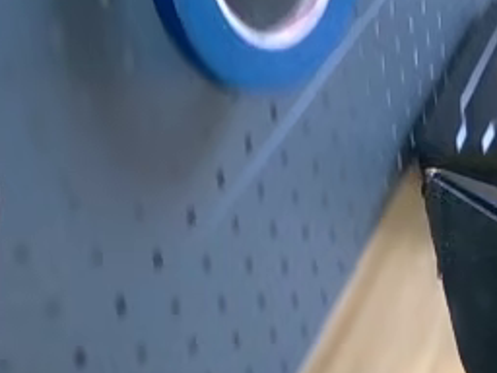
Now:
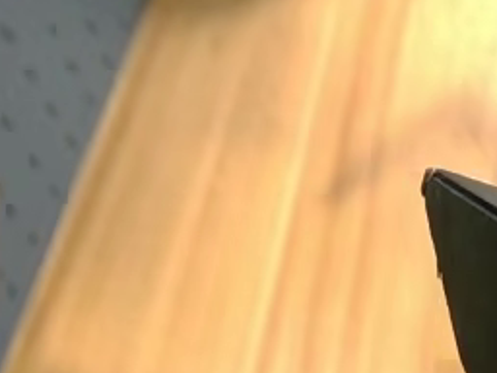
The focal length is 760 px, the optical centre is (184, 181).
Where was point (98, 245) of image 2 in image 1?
out of view
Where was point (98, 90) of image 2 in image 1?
[330, 290]
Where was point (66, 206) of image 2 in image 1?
out of view
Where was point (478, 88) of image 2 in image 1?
out of view
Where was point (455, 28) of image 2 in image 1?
out of view
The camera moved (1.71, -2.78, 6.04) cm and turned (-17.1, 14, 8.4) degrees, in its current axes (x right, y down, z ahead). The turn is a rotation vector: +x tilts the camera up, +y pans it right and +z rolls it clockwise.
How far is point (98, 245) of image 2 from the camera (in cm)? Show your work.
Same point in image 1: out of view, so can't triangulate
Estimated depth: about 33.8 cm
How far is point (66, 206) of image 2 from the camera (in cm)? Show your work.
Same point in image 1: out of view, so can't triangulate
Estimated depth: about 34.9 cm
